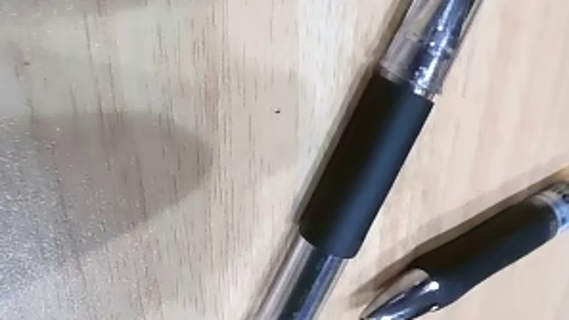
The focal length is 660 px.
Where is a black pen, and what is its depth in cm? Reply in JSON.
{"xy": [447, 273], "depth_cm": 17.4}
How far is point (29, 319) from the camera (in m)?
0.108
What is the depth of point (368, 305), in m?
0.173
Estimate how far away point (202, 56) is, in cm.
10.8
